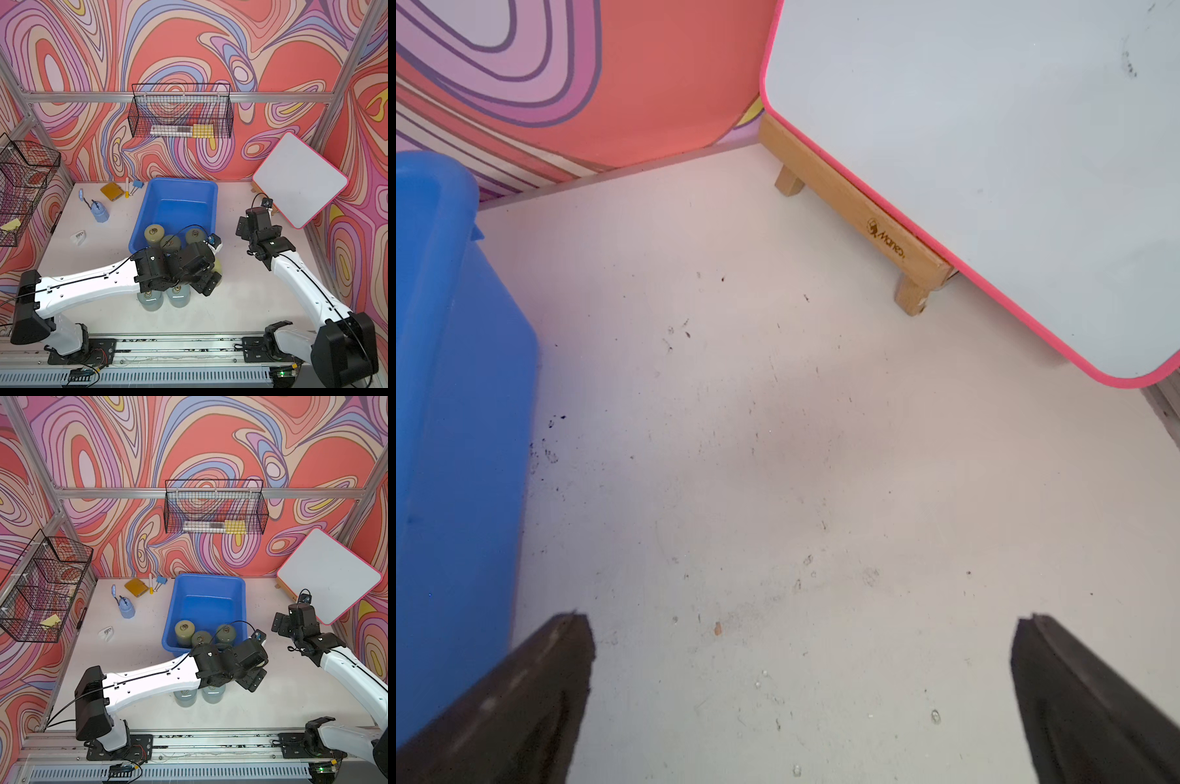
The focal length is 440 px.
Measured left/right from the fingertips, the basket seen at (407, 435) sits 16.4 cm left.
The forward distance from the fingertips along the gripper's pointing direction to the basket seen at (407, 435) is 8.7 cm.
